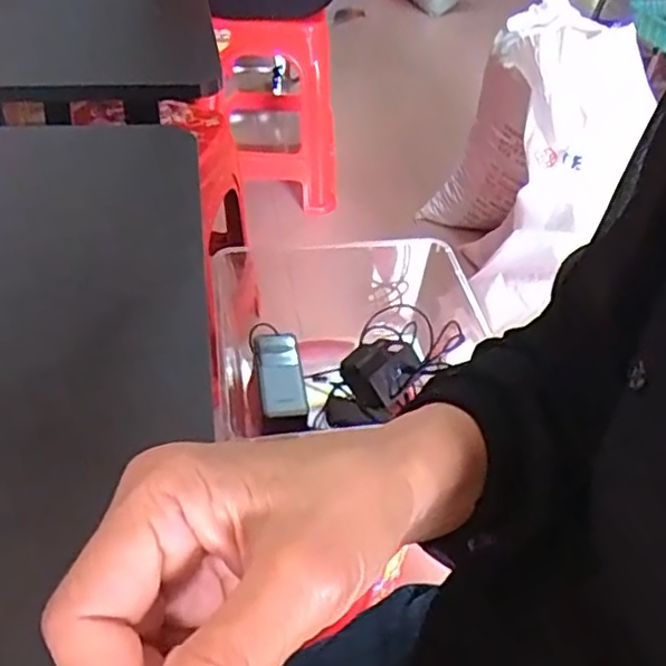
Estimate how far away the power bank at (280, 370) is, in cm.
81.8
